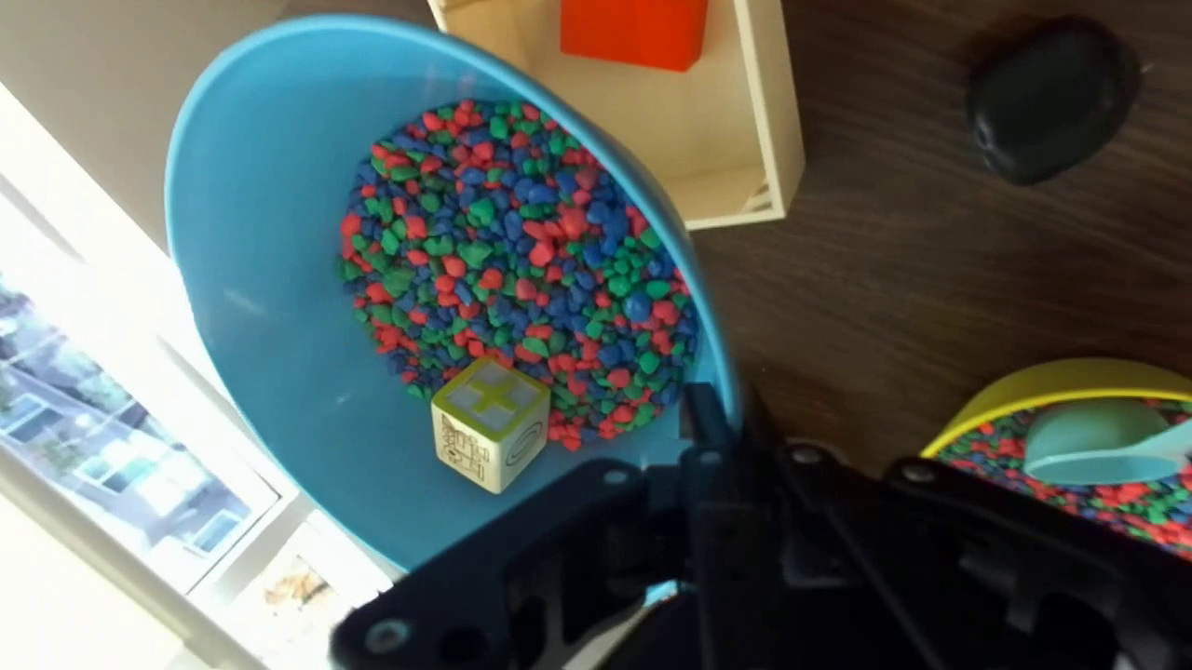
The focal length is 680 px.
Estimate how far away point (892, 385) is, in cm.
38.6
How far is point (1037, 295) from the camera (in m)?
0.328
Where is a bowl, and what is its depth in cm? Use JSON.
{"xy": [271, 251], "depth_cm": 21.6}
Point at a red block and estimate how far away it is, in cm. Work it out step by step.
Pixel: (633, 33)
Edges: (560, 36), (703, 36)
Size in the image = 703 - 560 = 143 px
Physical size ~ 6.5 cm
Depth = focal length * physical size / size in the image = 680 * 6.5 / 143 = 30.9 cm
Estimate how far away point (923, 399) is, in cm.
38.4
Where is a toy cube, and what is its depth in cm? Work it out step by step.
Pixel: (491, 423)
Edges: (455, 471), (521, 373)
Size in the image = sqrt((521 - 455)**2 + (471 - 373)**2) = 118 px
Physical size ~ 4.0 cm
Depth = focal length * physical size / size in the image = 680 * 4.0 / 118 = 23.1 cm
